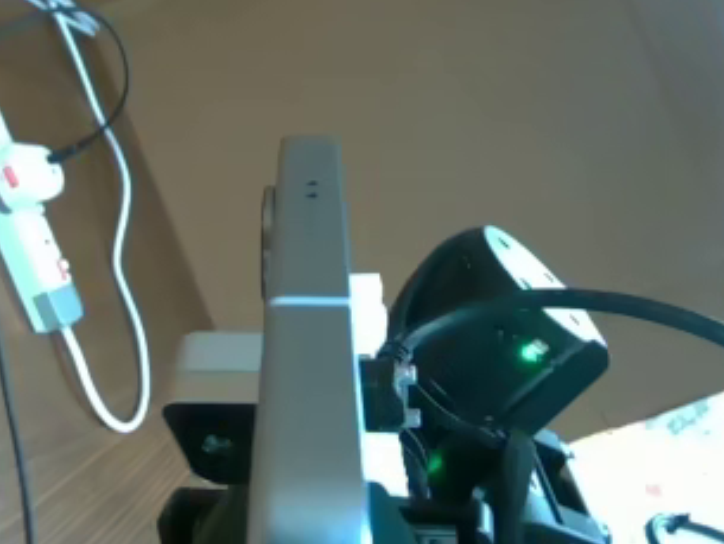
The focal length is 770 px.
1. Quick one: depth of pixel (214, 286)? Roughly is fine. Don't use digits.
One hundred two centimetres
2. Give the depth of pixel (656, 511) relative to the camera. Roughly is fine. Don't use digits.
Thirty-seven centimetres
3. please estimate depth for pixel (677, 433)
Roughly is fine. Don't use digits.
Two hundred forty-nine centimetres
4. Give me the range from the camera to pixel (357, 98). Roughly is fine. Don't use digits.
Ninety-eight centimetres
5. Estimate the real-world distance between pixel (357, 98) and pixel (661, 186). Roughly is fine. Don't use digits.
Thirty-nine centimetres
